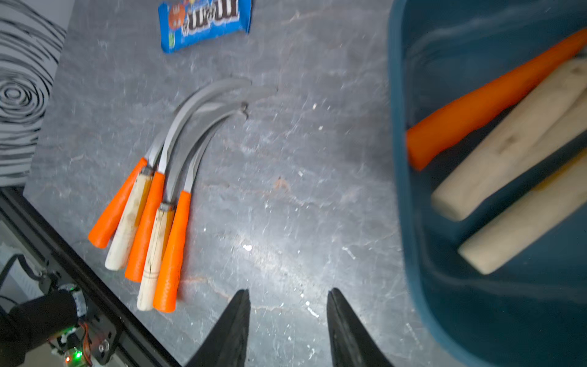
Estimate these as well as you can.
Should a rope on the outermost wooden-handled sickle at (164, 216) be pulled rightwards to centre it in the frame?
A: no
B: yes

B

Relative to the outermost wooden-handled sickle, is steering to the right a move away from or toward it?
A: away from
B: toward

A

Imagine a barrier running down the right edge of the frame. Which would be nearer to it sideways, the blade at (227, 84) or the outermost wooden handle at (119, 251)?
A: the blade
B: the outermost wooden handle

A

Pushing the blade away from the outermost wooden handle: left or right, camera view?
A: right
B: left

A

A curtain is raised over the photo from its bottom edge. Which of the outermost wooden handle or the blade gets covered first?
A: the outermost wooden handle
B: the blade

A

